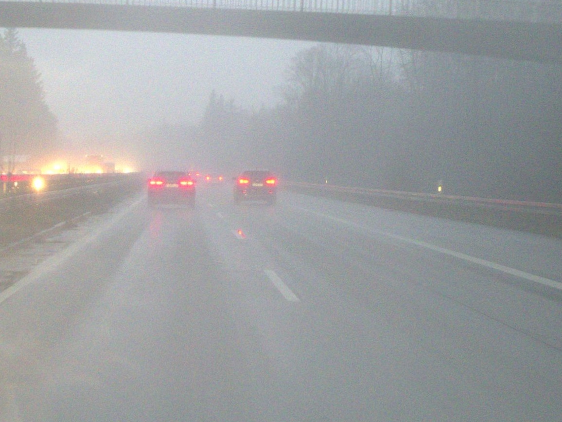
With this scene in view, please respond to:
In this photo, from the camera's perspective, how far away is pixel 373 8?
42.4 meters

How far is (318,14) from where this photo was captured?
139 ft

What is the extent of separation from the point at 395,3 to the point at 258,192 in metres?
34.1

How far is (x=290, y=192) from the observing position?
76113 millimetres

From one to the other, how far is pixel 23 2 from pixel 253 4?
582 centimetres

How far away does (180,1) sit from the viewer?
1663 inches

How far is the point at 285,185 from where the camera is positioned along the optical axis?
76.1m

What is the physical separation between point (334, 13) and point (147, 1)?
15.6 feet

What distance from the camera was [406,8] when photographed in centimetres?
4231

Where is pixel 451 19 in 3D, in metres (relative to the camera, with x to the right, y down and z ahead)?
(4.30, -4.80, 42.30)

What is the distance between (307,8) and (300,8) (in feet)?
0.82

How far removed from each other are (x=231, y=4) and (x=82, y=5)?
3781mm

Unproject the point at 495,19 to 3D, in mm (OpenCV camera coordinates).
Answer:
(5427, -4816, 42354)

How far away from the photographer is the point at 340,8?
139 ft

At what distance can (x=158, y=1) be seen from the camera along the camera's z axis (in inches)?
1660

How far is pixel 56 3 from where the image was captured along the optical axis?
41.9 m

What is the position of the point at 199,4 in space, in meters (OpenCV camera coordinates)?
(-2.07, -5.20, 42.07)

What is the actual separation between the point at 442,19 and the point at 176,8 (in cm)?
674
